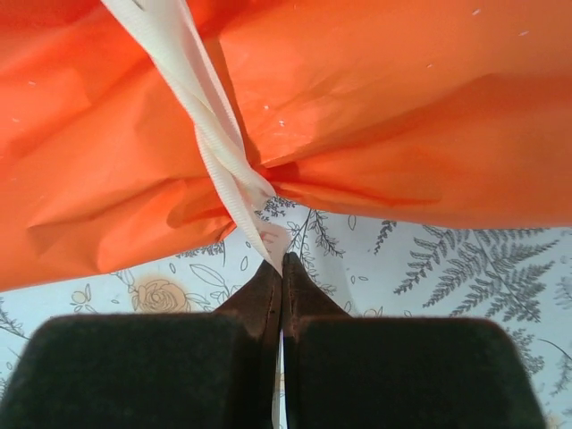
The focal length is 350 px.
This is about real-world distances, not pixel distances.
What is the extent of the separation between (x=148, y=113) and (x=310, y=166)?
57 millimetres

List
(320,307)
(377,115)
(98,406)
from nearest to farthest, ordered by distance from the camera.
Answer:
(98,406) < (320,307) < (377,115)

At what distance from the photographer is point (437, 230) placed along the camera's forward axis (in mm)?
180

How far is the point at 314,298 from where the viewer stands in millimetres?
92

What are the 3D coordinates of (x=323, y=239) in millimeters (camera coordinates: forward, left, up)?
(179, -18, -14)

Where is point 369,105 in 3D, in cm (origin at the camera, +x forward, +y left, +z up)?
(10.6, -2.5, 3.2)

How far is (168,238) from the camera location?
133 mm

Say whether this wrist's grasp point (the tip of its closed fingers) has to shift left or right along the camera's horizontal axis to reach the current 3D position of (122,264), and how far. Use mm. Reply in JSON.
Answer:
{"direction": "left", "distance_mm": 63}

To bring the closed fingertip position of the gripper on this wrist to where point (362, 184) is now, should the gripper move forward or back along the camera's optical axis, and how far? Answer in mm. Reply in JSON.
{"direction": "back", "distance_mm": 21}

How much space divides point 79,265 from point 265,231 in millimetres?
73

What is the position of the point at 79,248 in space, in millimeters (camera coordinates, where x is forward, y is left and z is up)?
(130, 77, -13)

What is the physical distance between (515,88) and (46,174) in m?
0.153

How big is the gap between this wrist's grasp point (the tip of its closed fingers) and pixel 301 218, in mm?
32

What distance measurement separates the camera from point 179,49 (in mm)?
99

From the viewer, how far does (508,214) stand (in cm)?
13.3

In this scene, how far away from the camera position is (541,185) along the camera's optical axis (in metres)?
0.127

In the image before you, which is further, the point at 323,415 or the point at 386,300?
the point at 386,300

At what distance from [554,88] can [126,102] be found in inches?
5.31

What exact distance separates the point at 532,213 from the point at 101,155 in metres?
0.157

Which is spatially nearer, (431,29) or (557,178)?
(431,29)

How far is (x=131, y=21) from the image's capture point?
9.4 cm

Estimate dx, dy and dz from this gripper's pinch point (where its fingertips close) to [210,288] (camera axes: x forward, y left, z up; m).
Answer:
(0.039, 0.040, -0.021)

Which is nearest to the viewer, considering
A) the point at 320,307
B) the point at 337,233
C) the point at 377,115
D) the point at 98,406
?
the point at 98,406

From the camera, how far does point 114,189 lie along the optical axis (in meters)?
0.116

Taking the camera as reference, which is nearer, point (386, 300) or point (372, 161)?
point (372, 161)

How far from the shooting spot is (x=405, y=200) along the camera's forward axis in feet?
0.423
